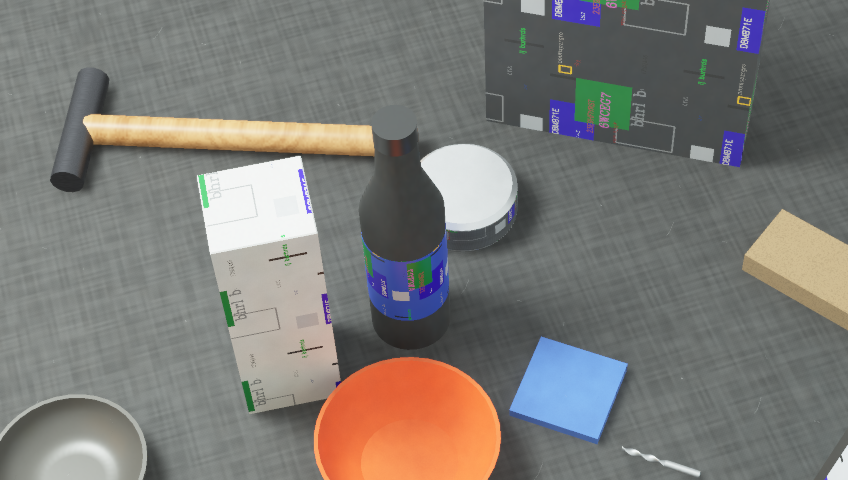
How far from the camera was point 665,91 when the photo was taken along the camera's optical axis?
1363mm

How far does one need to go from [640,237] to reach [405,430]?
9.78 inches

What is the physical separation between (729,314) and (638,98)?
18.3cm

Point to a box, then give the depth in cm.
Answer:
(271, 282), 117.2 cm

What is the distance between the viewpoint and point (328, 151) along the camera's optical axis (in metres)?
1.42

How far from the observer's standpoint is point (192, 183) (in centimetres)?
142.7

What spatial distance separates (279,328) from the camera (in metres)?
1.22

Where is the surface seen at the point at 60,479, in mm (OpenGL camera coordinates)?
(-261, -172, -1270)

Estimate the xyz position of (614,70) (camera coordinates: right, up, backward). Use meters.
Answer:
(0.146, 0.130, -1.359)

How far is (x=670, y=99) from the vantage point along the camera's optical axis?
136.9cm

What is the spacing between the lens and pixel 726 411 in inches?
50.54

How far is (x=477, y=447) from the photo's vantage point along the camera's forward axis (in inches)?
49.47

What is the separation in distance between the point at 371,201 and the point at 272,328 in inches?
4.36

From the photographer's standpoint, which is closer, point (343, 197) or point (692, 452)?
point (692, 452)

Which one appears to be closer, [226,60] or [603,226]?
[603,226]

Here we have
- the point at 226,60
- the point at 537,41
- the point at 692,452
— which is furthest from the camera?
the point at 226,60

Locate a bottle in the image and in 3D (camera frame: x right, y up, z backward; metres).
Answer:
[404,237], at (-0.013, 0.002, -1.212)

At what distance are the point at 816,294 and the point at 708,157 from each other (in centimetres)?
15.8

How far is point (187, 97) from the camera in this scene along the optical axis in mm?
1481
